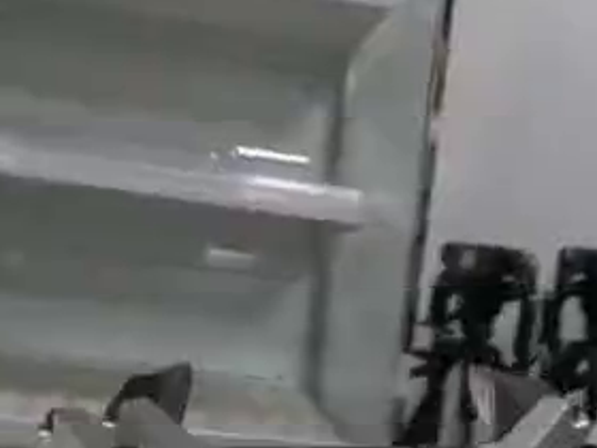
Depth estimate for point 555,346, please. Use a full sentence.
Seen from the camera, point 555,346 lies at a depth of 1.27 m.
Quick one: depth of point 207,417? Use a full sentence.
The depth of point 207,417 is 1.10 m.
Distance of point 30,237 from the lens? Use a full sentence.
By my estimate, point 30,237 is 1.31 m from the camera.
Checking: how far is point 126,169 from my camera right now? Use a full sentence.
In camera coordinates, point 126,169 has a depth of 1.00 m.
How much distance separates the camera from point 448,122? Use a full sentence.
The distance between the lens and point 448,122 is 1.74 m.
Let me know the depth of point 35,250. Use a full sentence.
From where the picture was taken, point 35,250 is about 1.31 m away.
